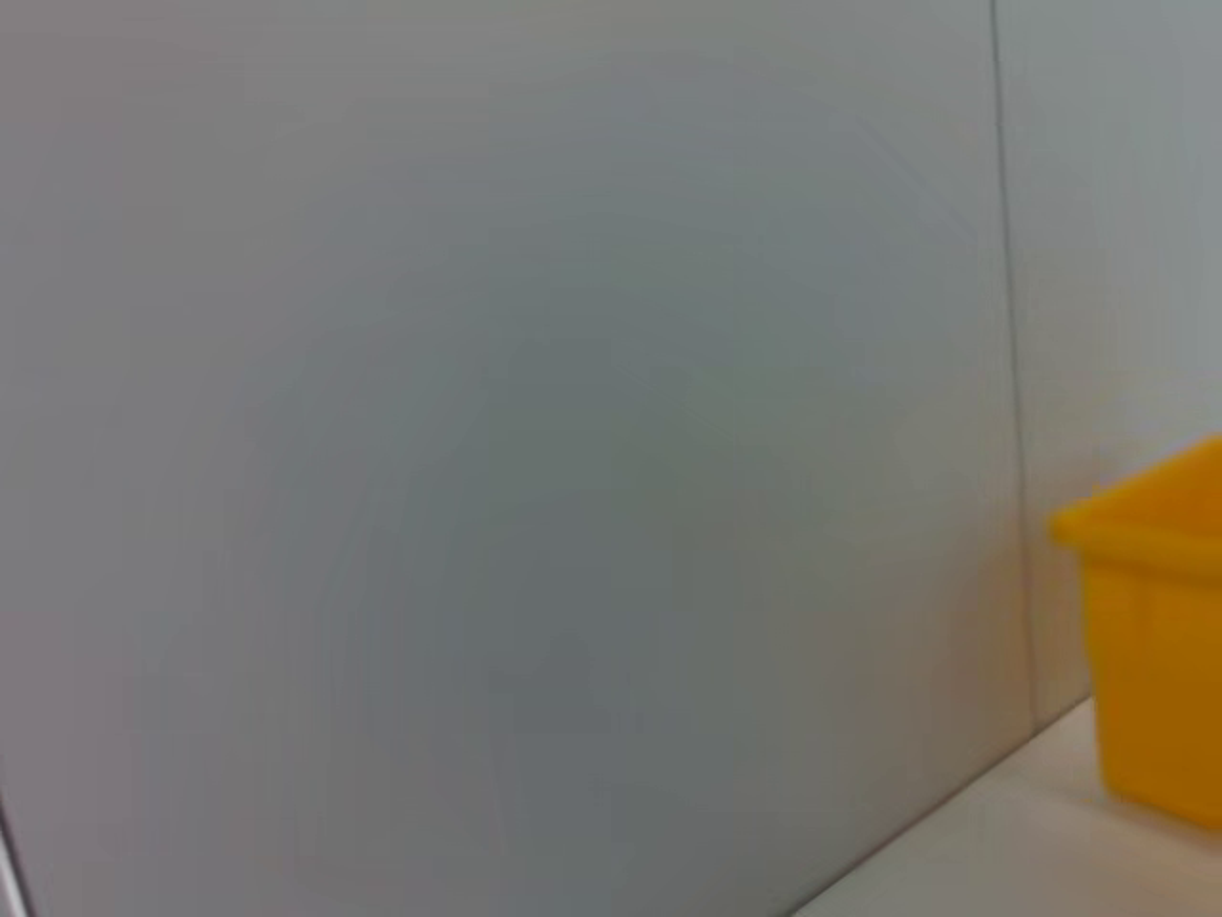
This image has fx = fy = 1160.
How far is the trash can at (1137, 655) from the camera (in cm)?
45.6
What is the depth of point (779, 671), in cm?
41.2
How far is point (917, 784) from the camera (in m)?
0.473
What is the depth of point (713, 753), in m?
0.395
